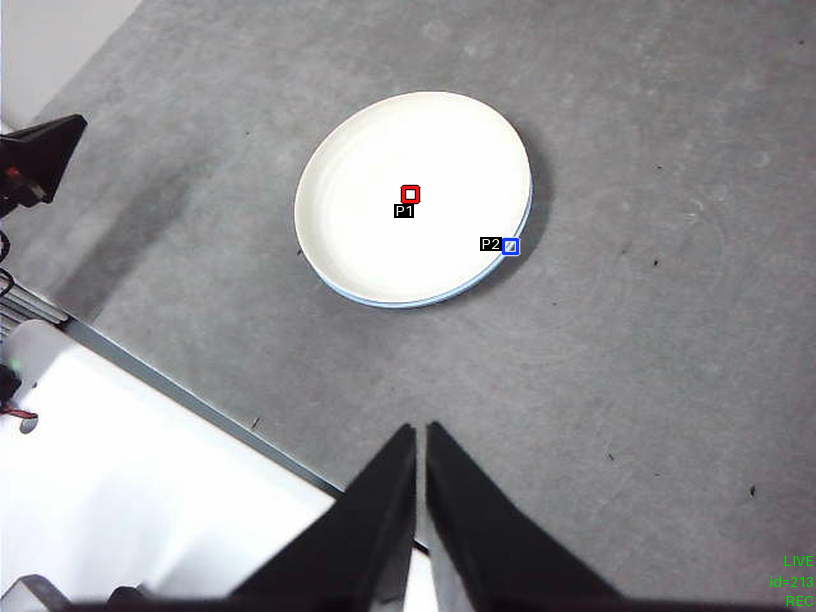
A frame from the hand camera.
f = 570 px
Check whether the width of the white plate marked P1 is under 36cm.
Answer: yep
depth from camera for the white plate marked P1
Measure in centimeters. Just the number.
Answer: 50.6
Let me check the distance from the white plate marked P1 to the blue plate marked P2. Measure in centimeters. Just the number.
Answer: 11.5
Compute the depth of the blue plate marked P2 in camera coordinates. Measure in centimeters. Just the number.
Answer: 43.8
